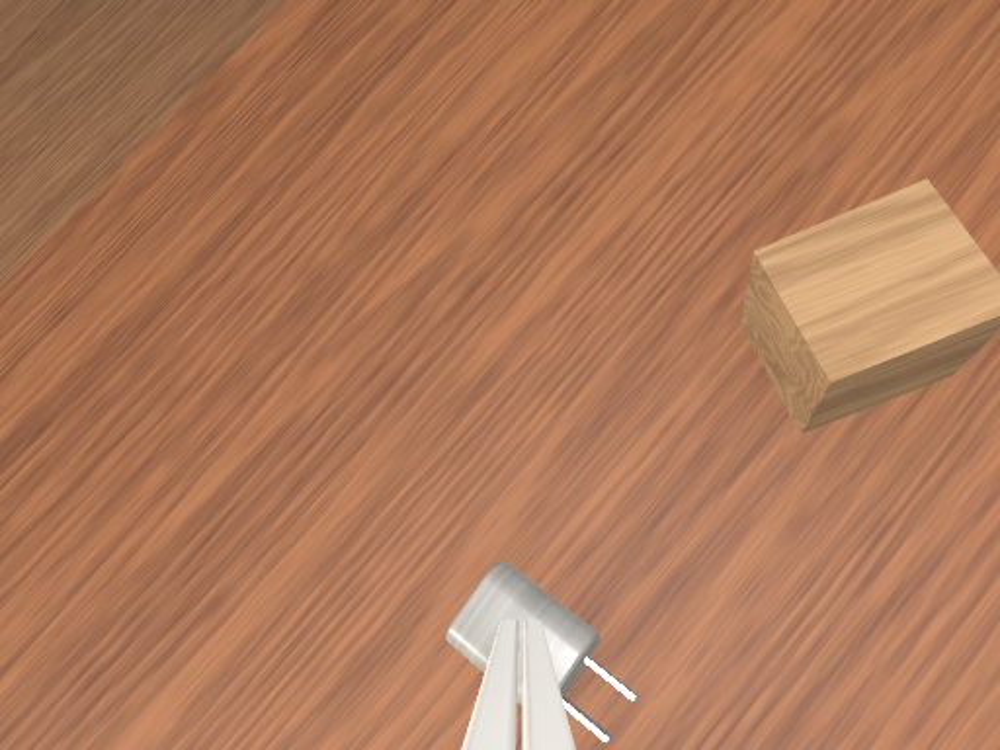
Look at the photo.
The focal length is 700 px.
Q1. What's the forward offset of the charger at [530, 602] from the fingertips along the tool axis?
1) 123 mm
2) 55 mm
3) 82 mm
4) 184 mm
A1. 2

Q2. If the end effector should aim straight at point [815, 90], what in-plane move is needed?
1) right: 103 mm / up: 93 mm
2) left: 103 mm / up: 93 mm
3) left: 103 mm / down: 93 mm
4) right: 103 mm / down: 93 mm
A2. 1

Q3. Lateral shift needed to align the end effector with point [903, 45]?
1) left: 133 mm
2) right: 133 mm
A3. 2

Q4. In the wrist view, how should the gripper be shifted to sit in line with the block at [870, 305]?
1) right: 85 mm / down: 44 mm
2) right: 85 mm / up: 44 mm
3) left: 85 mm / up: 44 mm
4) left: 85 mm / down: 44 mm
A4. 2

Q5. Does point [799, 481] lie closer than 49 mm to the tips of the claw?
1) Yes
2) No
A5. 2

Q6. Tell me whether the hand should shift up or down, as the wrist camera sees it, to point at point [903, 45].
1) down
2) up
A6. 2

